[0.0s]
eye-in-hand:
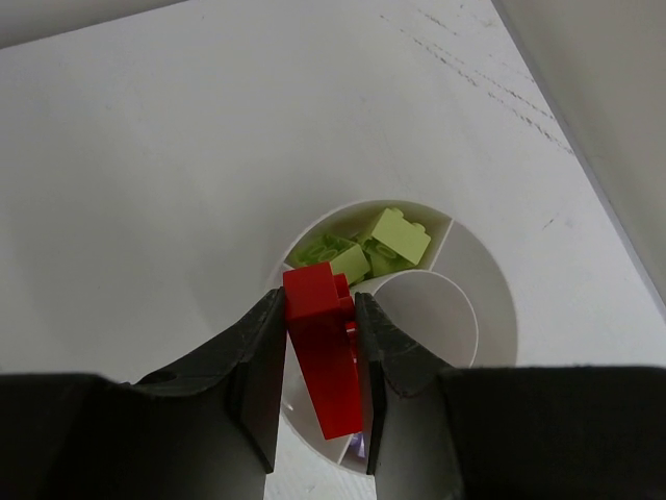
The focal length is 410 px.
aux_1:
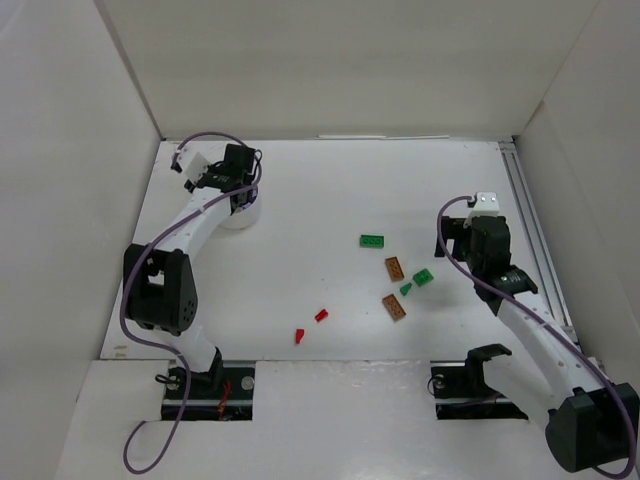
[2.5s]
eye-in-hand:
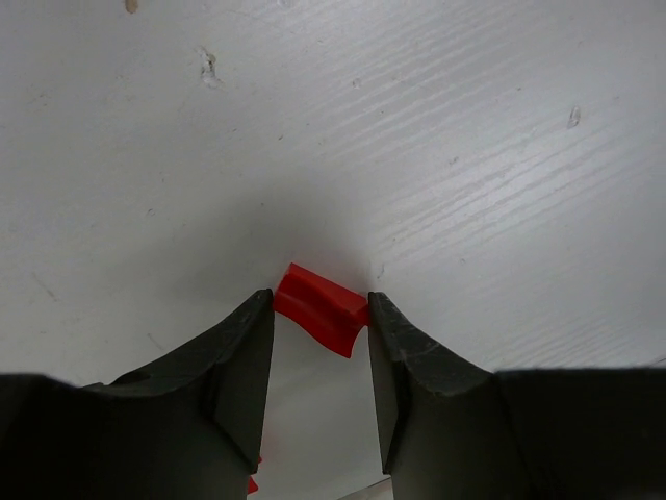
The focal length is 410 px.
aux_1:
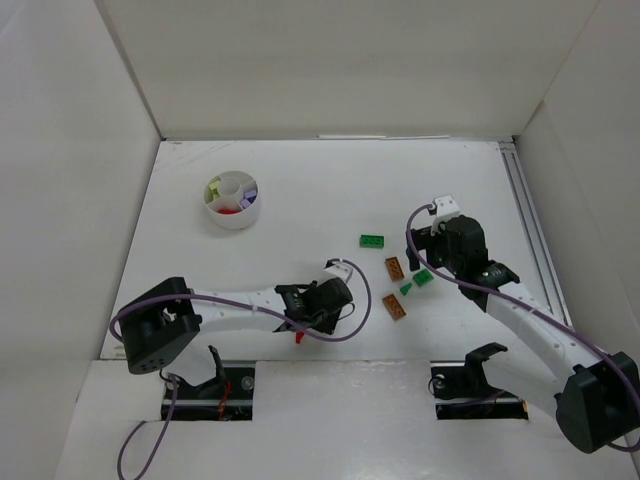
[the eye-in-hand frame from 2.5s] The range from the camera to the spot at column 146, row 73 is 122 mm.
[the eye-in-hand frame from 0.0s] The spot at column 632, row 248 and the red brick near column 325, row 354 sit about 393 mm from each other.
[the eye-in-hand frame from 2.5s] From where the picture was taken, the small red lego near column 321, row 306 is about 145 mm away.
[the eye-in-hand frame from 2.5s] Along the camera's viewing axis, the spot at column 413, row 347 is 91 mm out.
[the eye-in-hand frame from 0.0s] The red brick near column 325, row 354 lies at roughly 139 mm from the camera.
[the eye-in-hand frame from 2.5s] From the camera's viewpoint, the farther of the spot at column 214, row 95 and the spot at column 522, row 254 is the spot at column 522, row 254.
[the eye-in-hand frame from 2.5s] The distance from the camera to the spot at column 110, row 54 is 120 mm.
